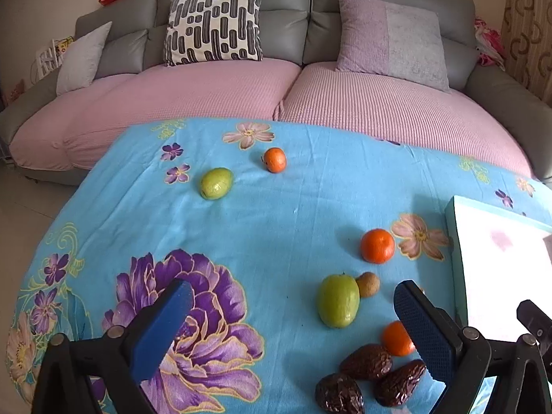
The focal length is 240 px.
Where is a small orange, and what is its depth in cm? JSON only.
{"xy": [378, 243], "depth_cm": 24.2}
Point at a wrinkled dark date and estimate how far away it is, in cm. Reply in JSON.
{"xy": [338, 395], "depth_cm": 14.0}
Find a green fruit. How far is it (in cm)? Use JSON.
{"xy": [338, 295], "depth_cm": 19.9}
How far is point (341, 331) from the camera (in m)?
0.204
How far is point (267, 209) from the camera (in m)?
0.301
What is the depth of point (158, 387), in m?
0.153
